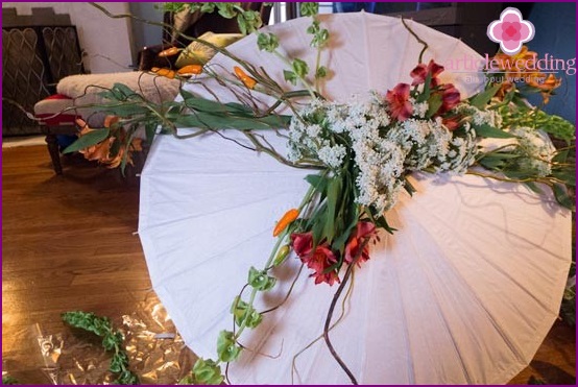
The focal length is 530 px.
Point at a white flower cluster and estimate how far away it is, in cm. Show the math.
Pixel: (378, 145)
Endpoints: (290, 135), (472, 158)
Size in the image = √((472 - 290)² + (158 - 135)²) = 183 px
True size ≈ 32.3 cm
Depth = focal length × true size / size in the image = 530 × 32.3 / 183 = 93.5 cm
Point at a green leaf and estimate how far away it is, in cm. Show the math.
Pixel: (332, 208)
Endpoints: (328, 242), (336, 176)
Size in the image = √((336 - 328)² + (242 - 176)²) = 66 px
True size ≈ 11.2 cm
Depth = focal length × true size / size in the image = 530 × 11.2 / 66 = 89.9 cm
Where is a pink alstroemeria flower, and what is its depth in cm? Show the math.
Pixel: (315, 258)
Endpoints: (295, 234), (335, 282)
Size in the image = √((335 - 295)² + (282 - 234)²) = 62 px
True size ≈ 10.6 cm
Depth = focal length × true size / size in the image = 530 × 10.6 / 62 = 90.6 cm
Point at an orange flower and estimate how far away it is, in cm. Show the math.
Pixel: (106, 145)
Endpoints: (78, 134), (141, 150)
Size in the image = √((141 - 78)² + (150 - 134)²) = 65 px
True size ≈ 13.9 cm
Depth = focal length × true size / size in the image = 530 × 13.9 / 65 = 113.3 cm
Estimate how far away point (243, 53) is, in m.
1.081
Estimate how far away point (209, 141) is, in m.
1.067
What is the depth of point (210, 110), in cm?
103.4
